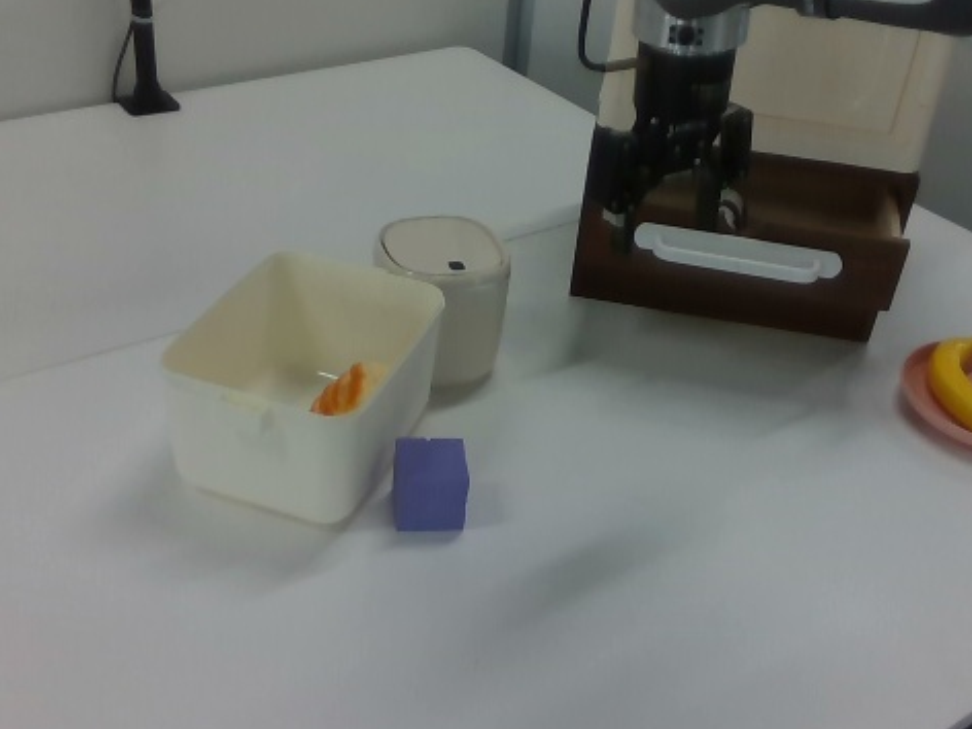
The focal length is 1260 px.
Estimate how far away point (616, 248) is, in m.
1.001
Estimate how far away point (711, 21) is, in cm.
90.0
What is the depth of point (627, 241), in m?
0.998
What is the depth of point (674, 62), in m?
0.924
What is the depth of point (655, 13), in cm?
90.9
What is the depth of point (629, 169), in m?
0.986
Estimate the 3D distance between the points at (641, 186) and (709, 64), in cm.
10.6
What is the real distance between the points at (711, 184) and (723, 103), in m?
0.095
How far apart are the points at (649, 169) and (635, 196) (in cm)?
2.3
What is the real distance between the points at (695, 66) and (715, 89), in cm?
2.7
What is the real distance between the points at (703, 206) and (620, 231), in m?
0.093
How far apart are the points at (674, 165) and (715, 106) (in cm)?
6.2
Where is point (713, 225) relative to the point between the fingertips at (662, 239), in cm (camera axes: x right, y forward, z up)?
4.4, 1.0, 1.3
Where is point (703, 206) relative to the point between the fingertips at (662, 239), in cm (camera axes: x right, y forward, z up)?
3.6, 1.1, 2.8
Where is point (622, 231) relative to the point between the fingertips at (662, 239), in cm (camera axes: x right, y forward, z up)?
-3.6, -3.9, 0.3
